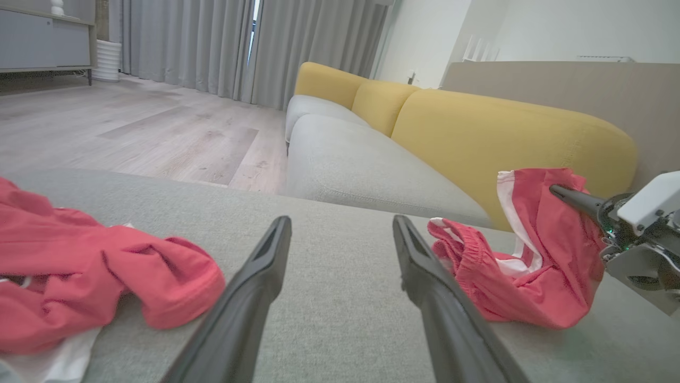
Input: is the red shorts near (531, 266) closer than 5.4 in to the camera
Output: no
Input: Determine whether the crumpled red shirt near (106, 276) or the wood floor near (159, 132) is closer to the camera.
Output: the crumpled red shirt
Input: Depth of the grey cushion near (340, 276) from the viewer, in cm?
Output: 26.6 cm
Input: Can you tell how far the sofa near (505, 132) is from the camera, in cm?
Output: 82.4 cm
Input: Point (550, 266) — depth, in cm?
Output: 30.0 cm
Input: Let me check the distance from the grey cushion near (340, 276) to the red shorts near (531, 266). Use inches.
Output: 9.7 in
